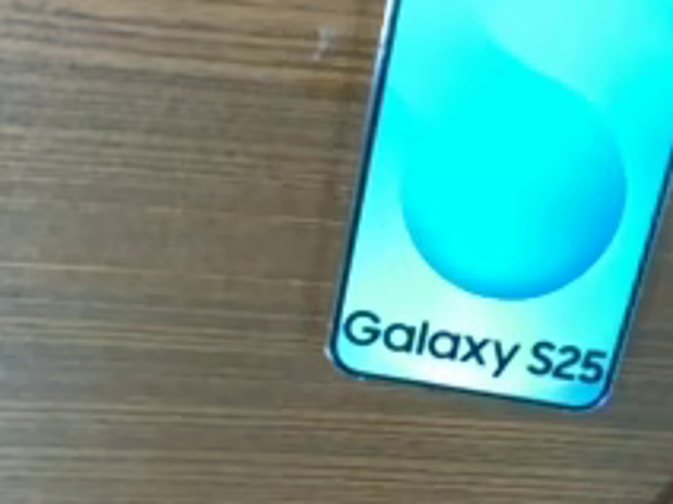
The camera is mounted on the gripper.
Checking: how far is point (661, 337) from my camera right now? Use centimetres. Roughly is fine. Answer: 25
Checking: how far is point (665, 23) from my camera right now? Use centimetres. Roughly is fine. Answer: 22
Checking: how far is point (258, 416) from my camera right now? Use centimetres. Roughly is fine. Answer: 26
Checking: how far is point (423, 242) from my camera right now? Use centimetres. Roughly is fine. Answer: 24
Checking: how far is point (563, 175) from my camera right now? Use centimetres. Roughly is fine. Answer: 23
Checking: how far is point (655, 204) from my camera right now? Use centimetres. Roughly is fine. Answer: 23
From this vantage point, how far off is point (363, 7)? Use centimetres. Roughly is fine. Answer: 23
